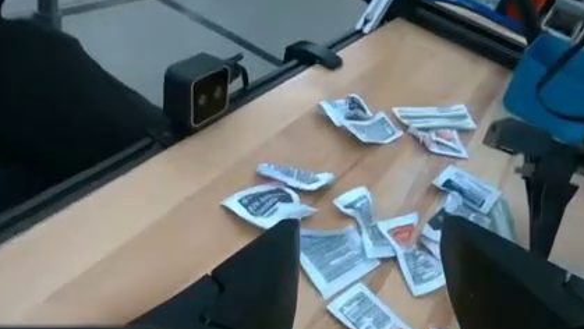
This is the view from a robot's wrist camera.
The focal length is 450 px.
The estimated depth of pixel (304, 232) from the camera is 30.3 cm.
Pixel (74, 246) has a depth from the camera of 26.7 cm.
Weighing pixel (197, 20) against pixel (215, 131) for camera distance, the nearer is pixel (215, 131).
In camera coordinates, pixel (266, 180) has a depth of 34.0 cm.
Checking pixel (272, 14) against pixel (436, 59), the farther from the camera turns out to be pixel (272, 14).
